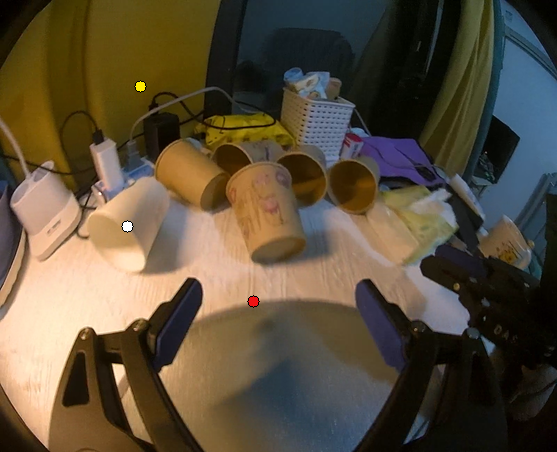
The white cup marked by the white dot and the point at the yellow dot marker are 8 inches apart.
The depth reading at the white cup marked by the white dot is 5 inches.
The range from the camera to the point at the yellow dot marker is 7 inches.
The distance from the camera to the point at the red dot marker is 7 inches.
